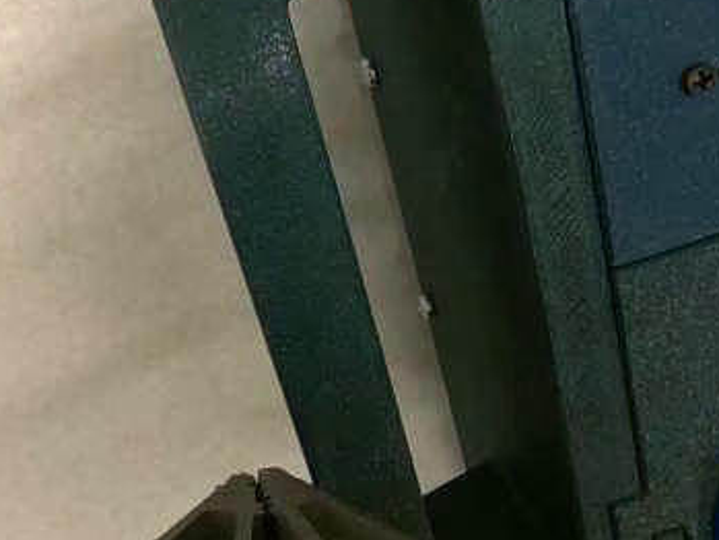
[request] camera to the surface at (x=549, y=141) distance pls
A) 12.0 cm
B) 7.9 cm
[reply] A)
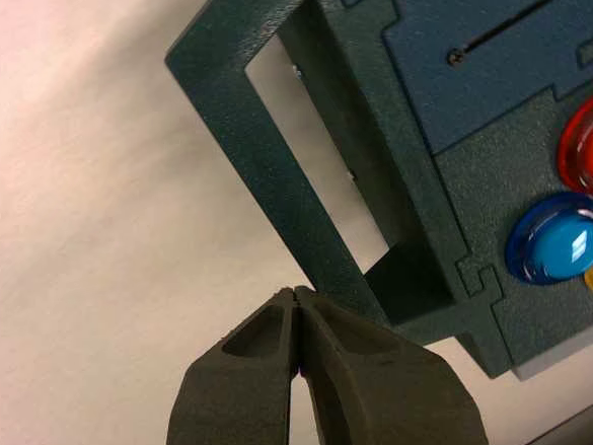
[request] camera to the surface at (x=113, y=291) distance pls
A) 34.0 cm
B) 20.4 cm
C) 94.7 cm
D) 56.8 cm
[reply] B)
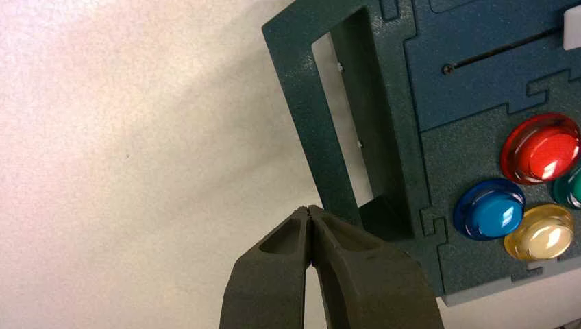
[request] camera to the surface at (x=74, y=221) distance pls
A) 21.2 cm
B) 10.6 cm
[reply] A)
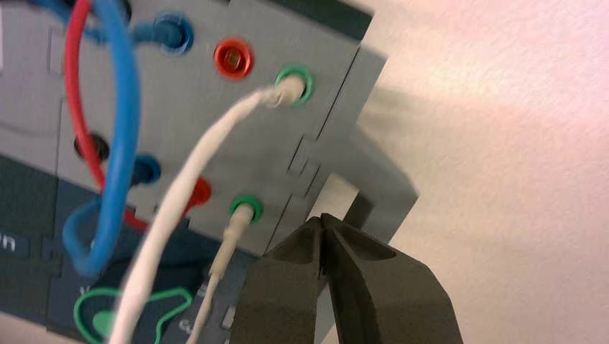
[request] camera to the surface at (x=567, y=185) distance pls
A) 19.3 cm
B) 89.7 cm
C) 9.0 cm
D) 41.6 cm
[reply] A)
